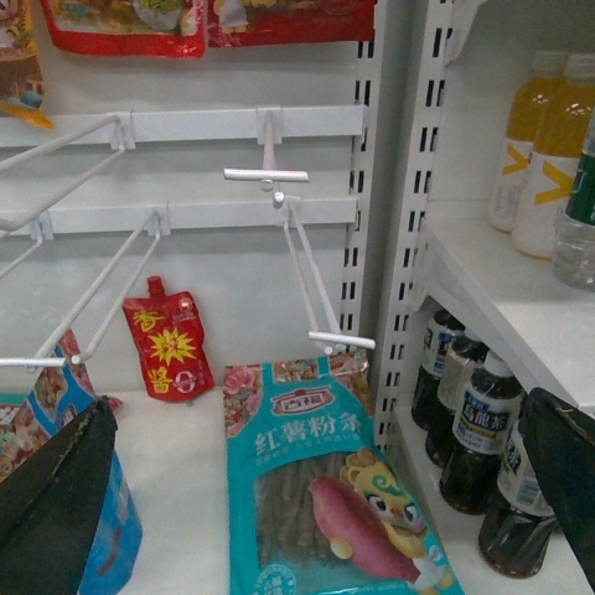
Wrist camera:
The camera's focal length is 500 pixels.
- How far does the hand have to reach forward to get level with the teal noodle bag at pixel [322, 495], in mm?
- Close to 246 millimeters.
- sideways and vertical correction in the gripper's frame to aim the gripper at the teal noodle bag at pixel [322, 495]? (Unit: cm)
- Shift 4.3 centimeters right and 32.8 centimeters down.
